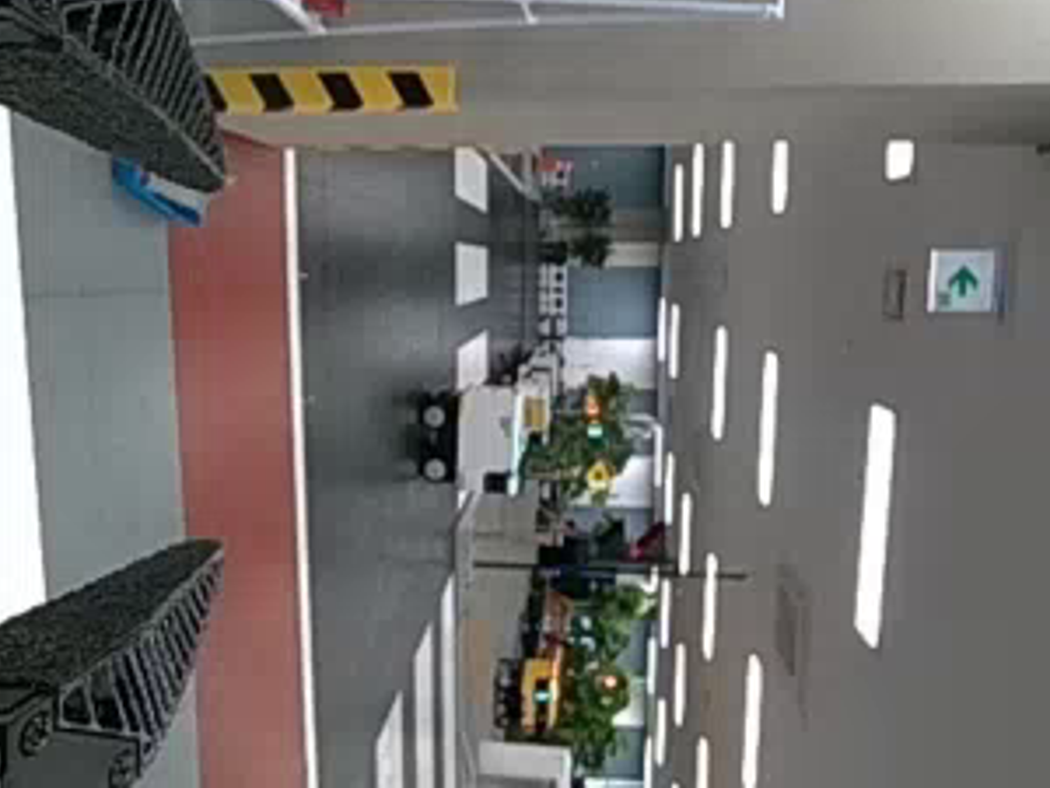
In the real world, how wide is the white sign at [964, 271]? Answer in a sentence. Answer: Measured across, the white sign at [964, 271] comes to 0.8 feet.
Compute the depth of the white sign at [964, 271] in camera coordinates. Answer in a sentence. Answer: The white sign at [964, 271] lies at roughly 9.0 feet from the camera.
